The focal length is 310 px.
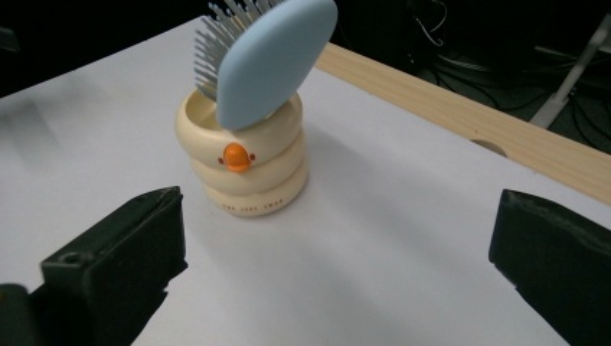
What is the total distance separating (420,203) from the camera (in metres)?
0.285

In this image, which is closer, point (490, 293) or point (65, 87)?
point (490, 293)

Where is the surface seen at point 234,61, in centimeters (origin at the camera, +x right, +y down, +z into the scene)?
(-3.2, -5.1, 14.2)

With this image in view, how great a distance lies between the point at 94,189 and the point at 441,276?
1.139ft

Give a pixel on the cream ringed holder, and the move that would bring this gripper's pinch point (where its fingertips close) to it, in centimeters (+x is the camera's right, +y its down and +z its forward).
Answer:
[248,169], offset (-5.1, -0.9, 12.4)

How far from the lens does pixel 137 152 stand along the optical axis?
365 millimetres

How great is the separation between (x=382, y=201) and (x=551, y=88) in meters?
1.628

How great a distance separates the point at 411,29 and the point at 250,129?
4.564ft

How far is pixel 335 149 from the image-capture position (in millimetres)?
339

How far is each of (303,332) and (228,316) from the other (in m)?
0.058

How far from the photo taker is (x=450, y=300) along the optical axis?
22.8 centimetres

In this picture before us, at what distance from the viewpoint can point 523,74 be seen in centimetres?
148.2

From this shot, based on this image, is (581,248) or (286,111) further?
(286,111)

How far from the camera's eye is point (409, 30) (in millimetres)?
1368

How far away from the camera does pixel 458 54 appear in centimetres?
167.7

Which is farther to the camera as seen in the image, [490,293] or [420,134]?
[420,134]

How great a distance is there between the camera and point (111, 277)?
0.199ft

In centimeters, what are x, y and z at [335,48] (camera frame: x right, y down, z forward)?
(5.1, -21.0, 52.7)

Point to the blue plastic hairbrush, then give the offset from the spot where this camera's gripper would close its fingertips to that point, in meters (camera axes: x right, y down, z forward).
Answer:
(270, 61), offset (-0.026, -0.061, 0.040)
